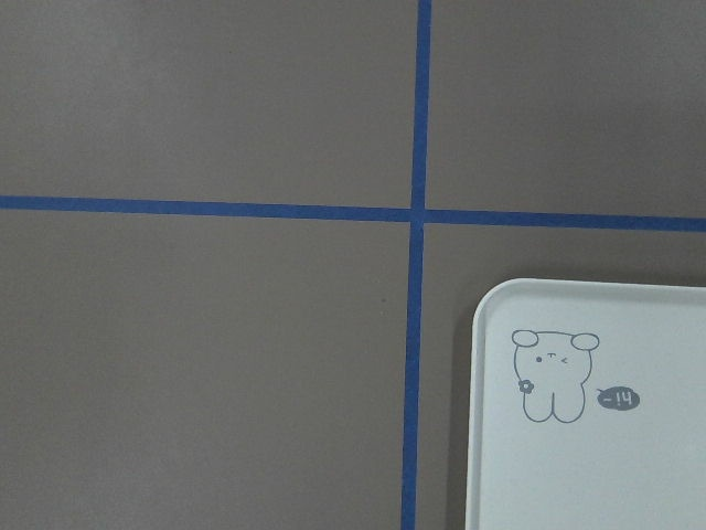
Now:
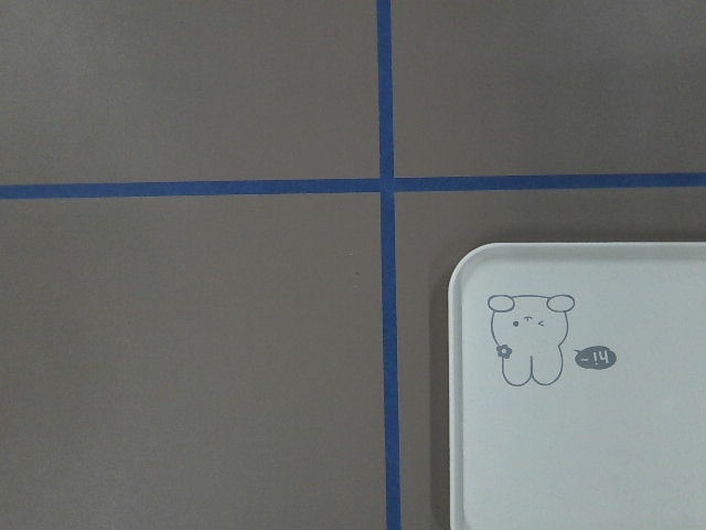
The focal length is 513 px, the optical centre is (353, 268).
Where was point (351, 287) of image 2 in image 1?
[377, 313]
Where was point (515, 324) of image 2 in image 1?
[538, 359]
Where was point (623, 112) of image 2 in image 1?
[656, 155]
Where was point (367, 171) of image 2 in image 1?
[399, 201]
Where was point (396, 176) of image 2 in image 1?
[427, 207]
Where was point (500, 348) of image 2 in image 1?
[522, 383]
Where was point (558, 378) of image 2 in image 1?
[580, 416]
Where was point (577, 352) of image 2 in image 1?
[600, 392]
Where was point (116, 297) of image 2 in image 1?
[150, 310]
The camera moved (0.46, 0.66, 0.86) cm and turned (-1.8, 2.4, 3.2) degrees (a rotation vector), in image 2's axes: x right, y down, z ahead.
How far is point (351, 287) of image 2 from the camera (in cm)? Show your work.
Match in image 1: (377, 313)
Lens distortion: small
Corrected for the turn = (377, 313) rotated by (1.8, -2.4, -3.2) degrees = (357, 296)
Parallax in y = 296 - 287 = 9 px, too small to triangulate
Depth: about 36.1 cm
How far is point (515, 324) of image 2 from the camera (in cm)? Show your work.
Match in image 1: (538, 359)
Lens distortion: small
Corrected for the turn = (538, 359) rotated by (1.8, -2.4, -3.2) degrees = (517, 332)
Parallax in y = 332 - 324 = 8 px, too small to triangulate
Depth: about 35.7 cm
